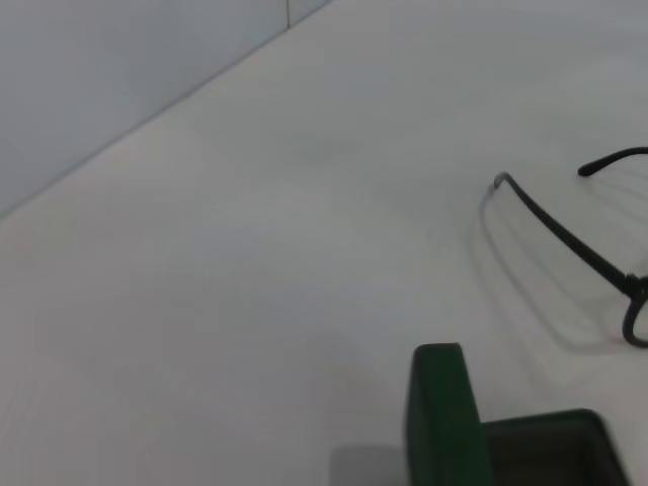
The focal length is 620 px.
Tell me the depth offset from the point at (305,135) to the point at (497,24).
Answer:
~12.0 centimeters.
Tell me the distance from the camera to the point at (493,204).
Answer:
~39.6 centimeters.
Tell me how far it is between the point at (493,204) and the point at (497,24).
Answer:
~26.0 centimeters.
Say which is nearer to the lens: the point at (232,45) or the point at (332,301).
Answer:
The point at (332,301).
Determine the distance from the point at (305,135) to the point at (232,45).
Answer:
~11.4 centimeters.
